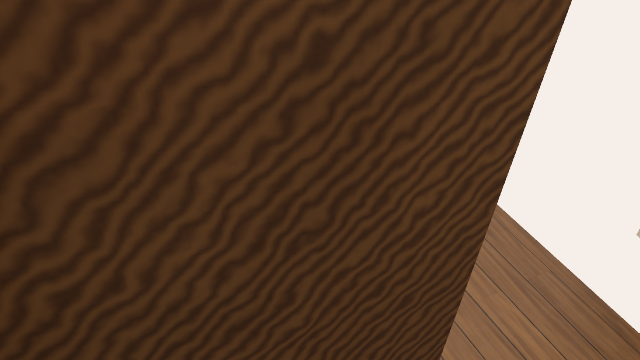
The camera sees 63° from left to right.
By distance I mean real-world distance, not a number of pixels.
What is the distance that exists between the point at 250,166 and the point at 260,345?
1.271 feet

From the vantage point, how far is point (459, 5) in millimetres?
647

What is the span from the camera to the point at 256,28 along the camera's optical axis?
542 millimetres

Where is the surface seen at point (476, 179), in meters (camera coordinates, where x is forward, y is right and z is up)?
(0.894, 0.267, 0.001)

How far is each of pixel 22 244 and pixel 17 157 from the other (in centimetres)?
11.3

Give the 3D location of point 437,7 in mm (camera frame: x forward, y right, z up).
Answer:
(634, 142, 208)

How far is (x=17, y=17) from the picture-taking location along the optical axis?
437 mm

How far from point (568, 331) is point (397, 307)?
1321 millimetres

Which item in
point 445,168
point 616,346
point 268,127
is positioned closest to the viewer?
point 268,127

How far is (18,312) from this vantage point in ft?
2.030

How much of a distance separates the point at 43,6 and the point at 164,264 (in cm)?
35.1

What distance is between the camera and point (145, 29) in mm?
491

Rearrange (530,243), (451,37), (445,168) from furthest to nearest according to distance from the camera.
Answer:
(530,243)
(445,168)
(451,37)

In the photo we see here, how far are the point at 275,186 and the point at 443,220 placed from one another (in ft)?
1.207

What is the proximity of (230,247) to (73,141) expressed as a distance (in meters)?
0.264

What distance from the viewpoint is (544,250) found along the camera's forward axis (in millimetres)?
2365

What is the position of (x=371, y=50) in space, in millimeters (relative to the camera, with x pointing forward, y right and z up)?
(627, 62, 155)

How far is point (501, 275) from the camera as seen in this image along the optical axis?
2230mm

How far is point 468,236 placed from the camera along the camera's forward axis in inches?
39.24

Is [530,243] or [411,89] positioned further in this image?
[530,243]

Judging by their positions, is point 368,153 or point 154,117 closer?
point 154,117

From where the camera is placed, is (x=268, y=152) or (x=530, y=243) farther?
(x=530, y=243)

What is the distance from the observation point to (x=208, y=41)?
52.6 centimetres
